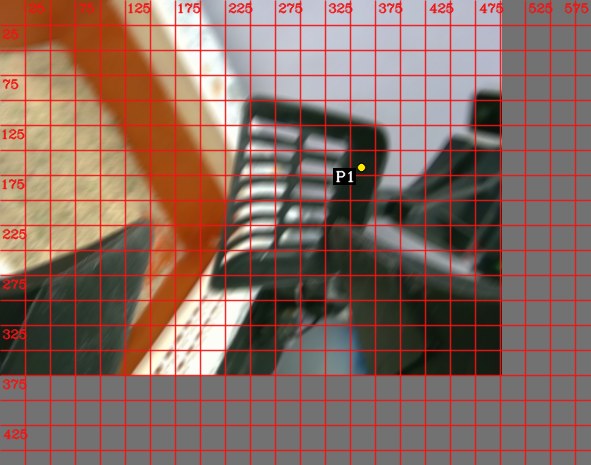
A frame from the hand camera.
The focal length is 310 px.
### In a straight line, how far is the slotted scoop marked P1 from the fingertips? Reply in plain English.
Looks like 9.6 cm.

